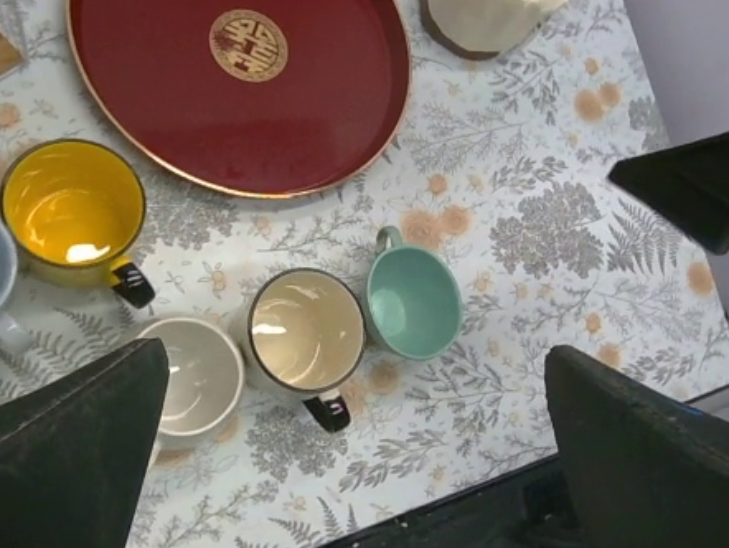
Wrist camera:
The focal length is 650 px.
(1) I want to know how far the spot at <432, 5> is from the spot at <414, 55>. [meters] Round it. Answer in JSON.
Solution: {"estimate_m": 0.05}
(2) I want to know how far the spot at <239, 240> is from the spot at <60, 332>. [meters] Round it. Answer in JSON.
Solution: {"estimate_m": 0.16}
(3) I want to know how far the spot at <178, 248> is from the spot at <579, 134>. [meters] Round it. Answer in JSON.
Solution: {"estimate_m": 0.46}
(4) Depth to the spot at <60, 332>, please. [meters] Round it. Answer in JSON.
Solution: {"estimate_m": 0.47}
(5) Which is nearer in depth, the spot at <414, 55> or the spot at <310, 357>? Answer in JSON.
Solution: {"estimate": "spot at <310, 357>"}
(6) At what distance from the camera does the spot at <432, 5> appear (meters)? Round it. Answer in JSON.
Solution: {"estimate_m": 0.65}
(7) Tell me the distance from the viewpoint to the spot at <178, 248>. [meters] Round it. Answer in JSON.
Solution: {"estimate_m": 0.52}
(8) How far off is the spot at <579, 134> from whoever took this picture (meters)? Round it. Answer in JSON.
Solution: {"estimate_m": 0.72}
